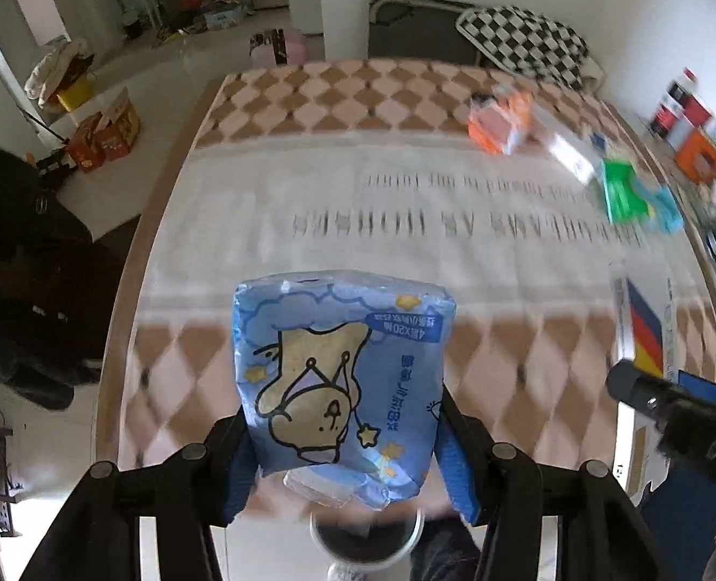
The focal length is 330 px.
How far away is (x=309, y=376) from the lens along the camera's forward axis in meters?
0.089

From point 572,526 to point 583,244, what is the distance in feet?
1.294

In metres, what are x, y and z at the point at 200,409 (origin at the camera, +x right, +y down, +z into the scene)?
(-0.147, 0.111, 0.270)

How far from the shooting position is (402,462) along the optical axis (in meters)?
0.098

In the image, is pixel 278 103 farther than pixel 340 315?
Yes

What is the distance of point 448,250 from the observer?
34.0 centimetres

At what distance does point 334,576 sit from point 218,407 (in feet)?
2.750

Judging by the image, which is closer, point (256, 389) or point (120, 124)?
point (256, 389)

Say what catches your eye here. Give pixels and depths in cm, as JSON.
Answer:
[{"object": "round dark-mouthed bin", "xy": [366, 541], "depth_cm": 63.8}, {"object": "table", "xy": [172, 344], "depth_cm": 29.7}]

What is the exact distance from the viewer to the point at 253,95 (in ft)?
1.560

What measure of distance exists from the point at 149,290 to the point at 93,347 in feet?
1.771

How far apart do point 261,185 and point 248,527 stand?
983 millimetres

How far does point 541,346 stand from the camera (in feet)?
0.967

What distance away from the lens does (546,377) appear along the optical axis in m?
0.281

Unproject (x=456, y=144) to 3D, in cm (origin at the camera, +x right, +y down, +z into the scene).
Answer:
(13.8, -20.3, 41.5)

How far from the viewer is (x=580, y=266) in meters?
0.334

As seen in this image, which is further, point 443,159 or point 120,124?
point 120,124

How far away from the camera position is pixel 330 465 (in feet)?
0.319
